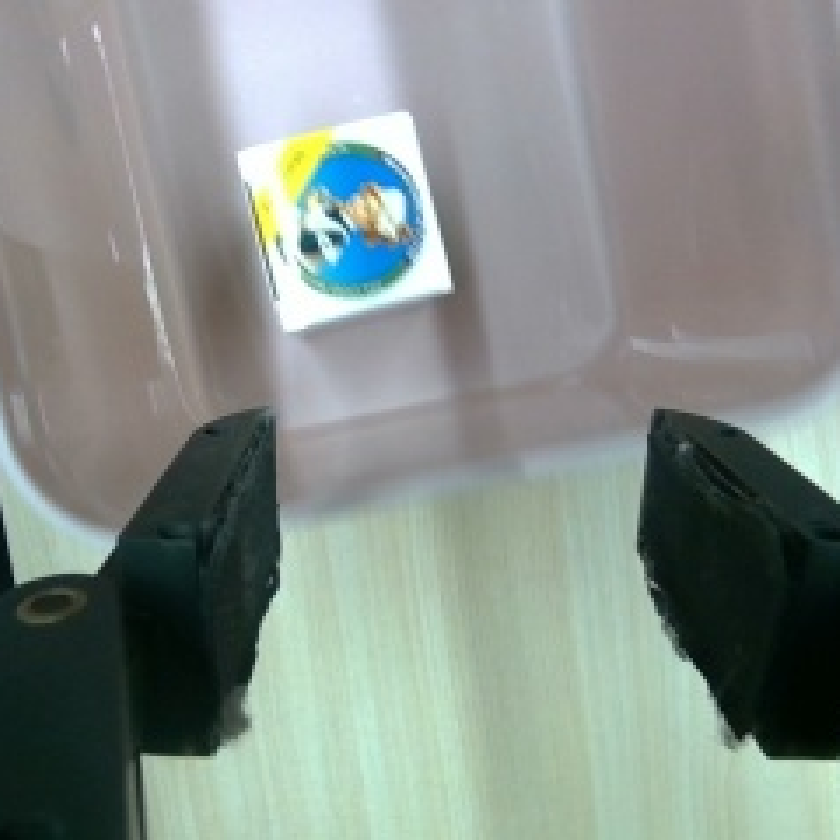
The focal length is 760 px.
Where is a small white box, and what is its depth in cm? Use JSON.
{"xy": [337, 180], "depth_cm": 21.8}
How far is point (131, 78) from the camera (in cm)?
24.4
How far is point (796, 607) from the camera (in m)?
0.070
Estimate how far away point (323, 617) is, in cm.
26.3
